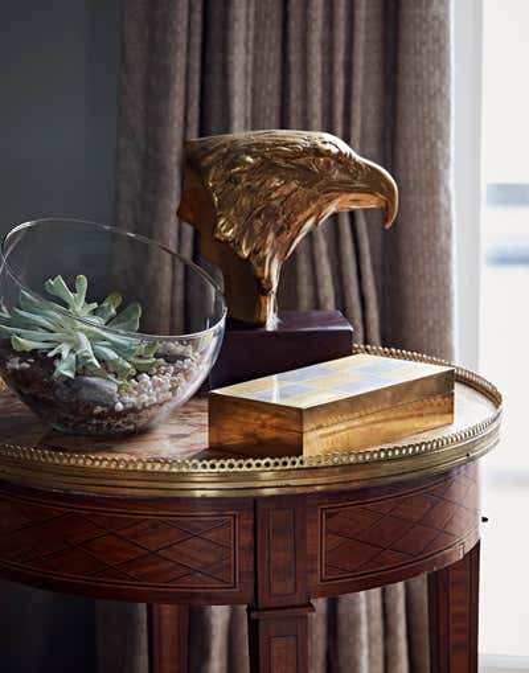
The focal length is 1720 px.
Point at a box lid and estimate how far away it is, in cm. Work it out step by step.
Location: (335, 392)
Endpoints: (213, 399), (451, 376)
Apparent span = sqrt((451 - 213)**2 + (399 - 376)**2) = 239 px
Actual span ~ 23.0 cm
Distance from the camera = focal length * actual span / apparent span = 1720 * 23.0 / 239 = 165.5 cm
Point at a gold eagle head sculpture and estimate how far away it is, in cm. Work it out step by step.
Location: (271, 205)
Endpoints: (203, 250), (353, 152)
Apparent span = sqrt((353 - 203)**2 + (250 - 152)**2) = 179 px
Actual span ~ 19.0 cm
Distance from the camera = focal length * actual span / apparent span = 1720 * 19.0 / 179 = 182.6 cm
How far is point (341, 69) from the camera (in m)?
2.13
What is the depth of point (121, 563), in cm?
157.6
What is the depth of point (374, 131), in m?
2.18
